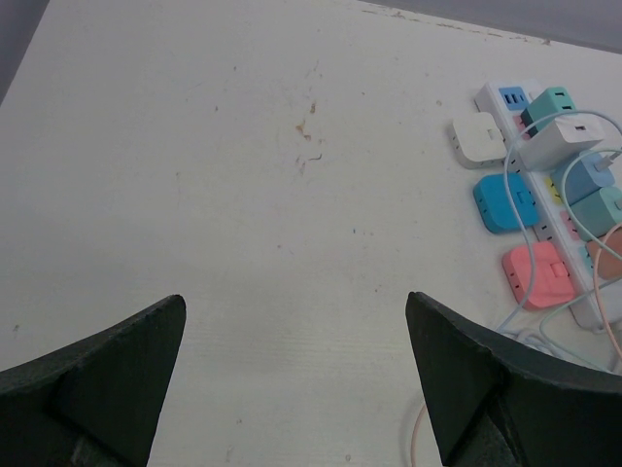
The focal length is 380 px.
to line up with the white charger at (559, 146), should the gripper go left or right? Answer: right
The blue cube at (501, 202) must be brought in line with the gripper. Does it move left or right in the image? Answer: left
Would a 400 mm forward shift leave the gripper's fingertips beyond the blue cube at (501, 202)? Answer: yes
